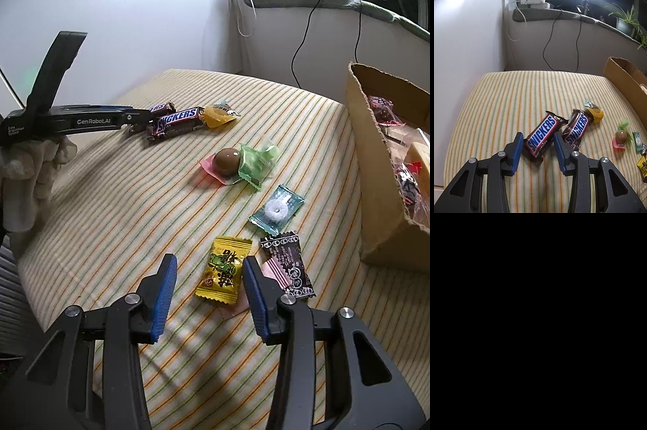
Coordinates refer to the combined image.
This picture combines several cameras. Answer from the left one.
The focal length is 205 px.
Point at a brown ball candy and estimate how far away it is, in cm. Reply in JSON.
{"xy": [227, 160], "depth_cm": 17.0}
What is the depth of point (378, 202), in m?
0.100
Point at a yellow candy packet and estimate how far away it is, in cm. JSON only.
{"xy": [223, 270], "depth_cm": 12.3}
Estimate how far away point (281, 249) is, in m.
0.128
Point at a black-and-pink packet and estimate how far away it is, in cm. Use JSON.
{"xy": [288, 264], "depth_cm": 11.9}
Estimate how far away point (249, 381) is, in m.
0.090
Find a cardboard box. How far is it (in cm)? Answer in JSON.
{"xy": [368, 184], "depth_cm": 12.4}
